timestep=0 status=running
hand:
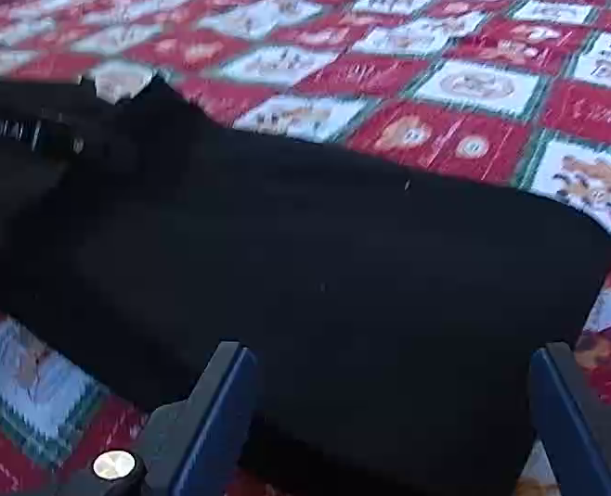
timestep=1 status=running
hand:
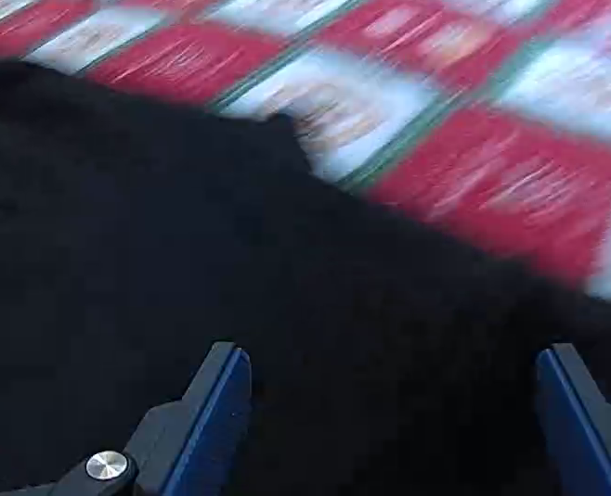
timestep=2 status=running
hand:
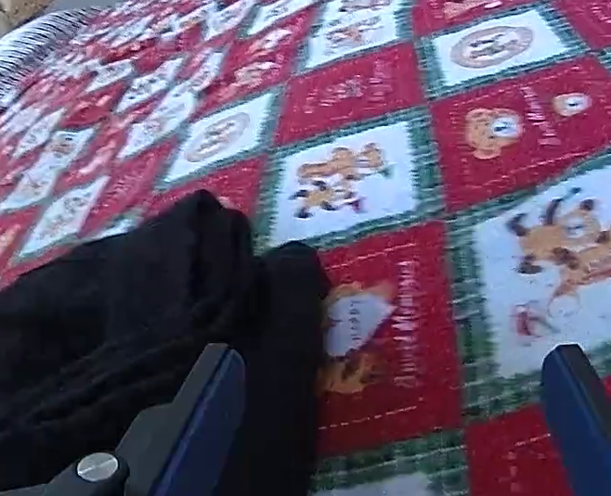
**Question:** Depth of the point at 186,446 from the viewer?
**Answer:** 0.086 m.

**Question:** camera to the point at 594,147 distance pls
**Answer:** 0.209 m.

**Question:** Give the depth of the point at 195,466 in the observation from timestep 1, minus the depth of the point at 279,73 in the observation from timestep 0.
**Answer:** -0.346 m.

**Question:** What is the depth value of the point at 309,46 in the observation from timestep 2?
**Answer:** 0.450 m.

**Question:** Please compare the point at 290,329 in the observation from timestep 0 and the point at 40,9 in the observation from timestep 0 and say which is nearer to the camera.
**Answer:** The point at 290,329 in the observation from timestep 0.

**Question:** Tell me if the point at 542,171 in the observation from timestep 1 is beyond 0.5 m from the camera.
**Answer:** Nope.

